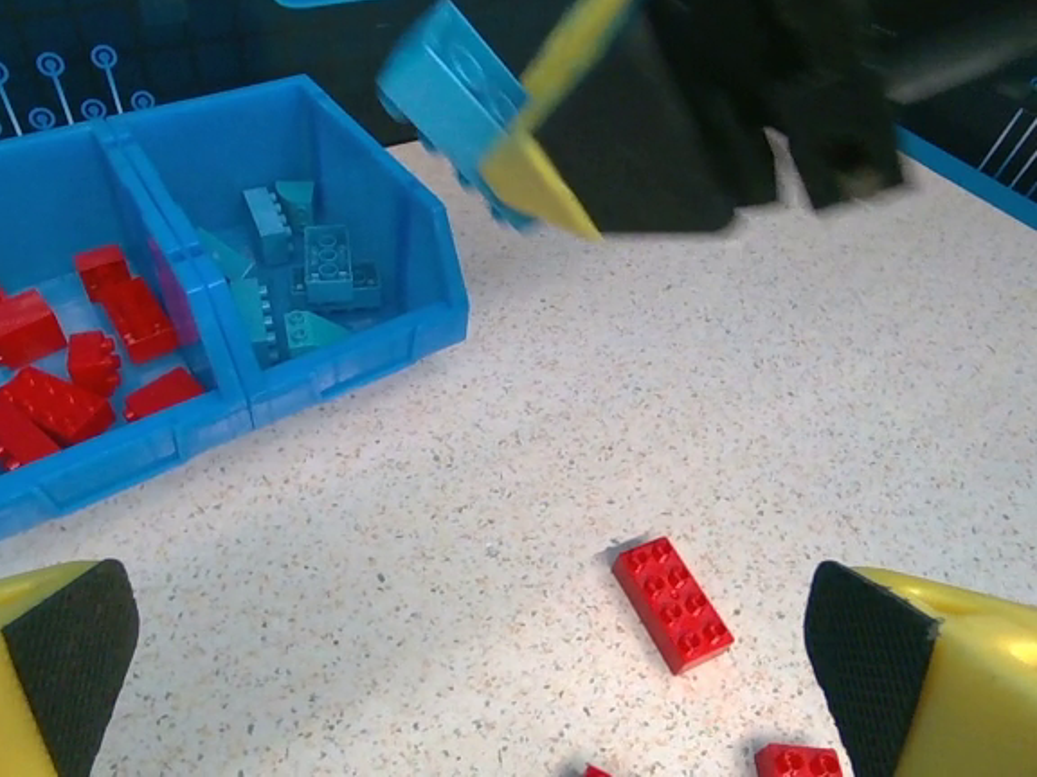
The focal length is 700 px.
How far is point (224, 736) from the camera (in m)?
0.323
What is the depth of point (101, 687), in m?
0.086
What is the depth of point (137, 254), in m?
0.483
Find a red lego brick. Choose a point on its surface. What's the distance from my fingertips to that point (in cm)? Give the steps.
Where the fingertips would meet: at (470, 601), depth ≈ 9.3 cm
Red lego brick: at (683, 623), depth ≈ 35.8 cm
Forward = object depth − fingertip depth = 35.8 − 9.3 = 26.5 cm
Right of the fingertips ≈ 11.3 cm
Down from the fingertips ≈ 10.9 cm
Total distance = √(forward² + right² + down²) = √(26.5² + 11.3² + 10.9²) = 30.8 cm
